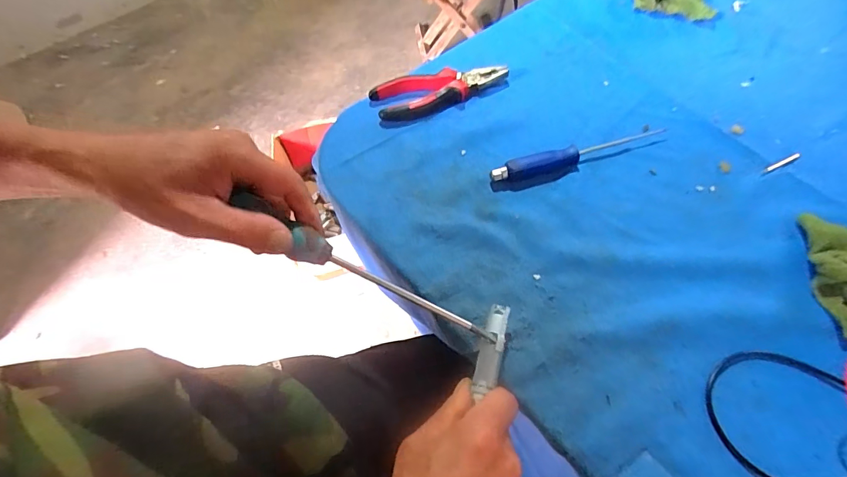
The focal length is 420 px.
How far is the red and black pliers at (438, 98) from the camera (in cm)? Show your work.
Edges: (371, 101), (507, 67)
Real size across the line of sight ≈ 16.6 cm
Size in the image = √((507 - 371)² + (101 - 67)²) = 140 px
Distance from the camera = focal length × real size / size in the image = 420 × 16.6 / 140 = 49.8 cm
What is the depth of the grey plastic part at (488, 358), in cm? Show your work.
Edges: (497, 304), (481, 399)
Real size across the line of sight ≈ 7.5 cm
Size in the image = √((497 - 481)² + (399 - 304)²) = 96 px
Distance from the camera = focal length × real size / size in the image = 420 × 7.5 / 96 = 32.8 cm
